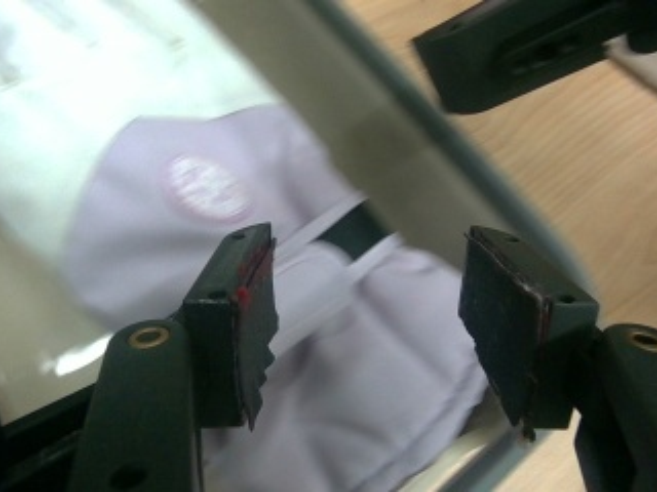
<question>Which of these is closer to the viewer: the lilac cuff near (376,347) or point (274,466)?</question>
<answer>Closer: point (274,466)</answer>
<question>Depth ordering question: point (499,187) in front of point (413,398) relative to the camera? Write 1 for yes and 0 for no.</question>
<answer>0</answer>
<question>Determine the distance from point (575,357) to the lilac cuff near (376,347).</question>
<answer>About 6.5 cm.</answer>
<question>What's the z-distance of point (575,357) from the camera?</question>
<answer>I'd estimate 7.3 cm.</answer>
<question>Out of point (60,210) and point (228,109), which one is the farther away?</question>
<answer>The more distant is point (228,109).</answer>
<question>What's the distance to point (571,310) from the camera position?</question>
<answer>It's about 7.1 cm away.</answer>
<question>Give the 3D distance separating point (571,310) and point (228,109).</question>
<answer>Best guess: 13.7 cm.</answer>
